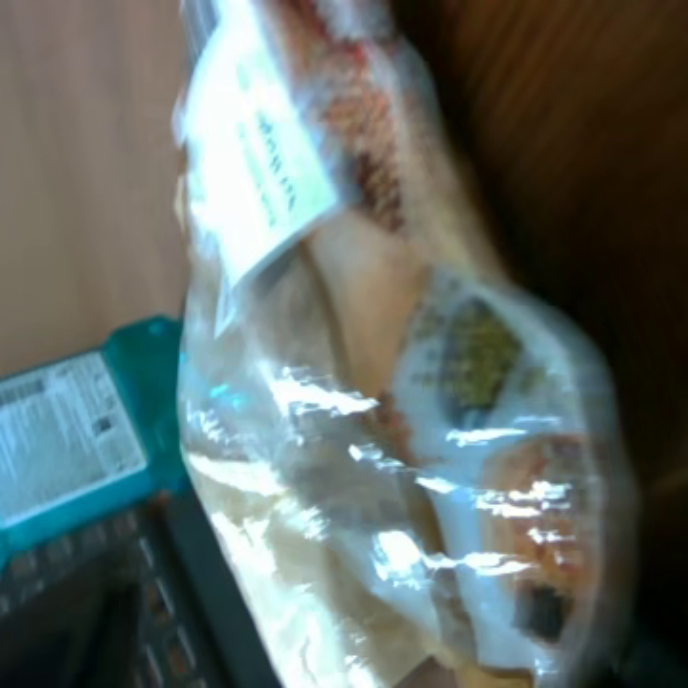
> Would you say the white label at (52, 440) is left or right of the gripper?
Left.
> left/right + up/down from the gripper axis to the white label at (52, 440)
Left by 4.5 in / down by 2.2 in.
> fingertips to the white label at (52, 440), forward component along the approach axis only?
4.7 in.
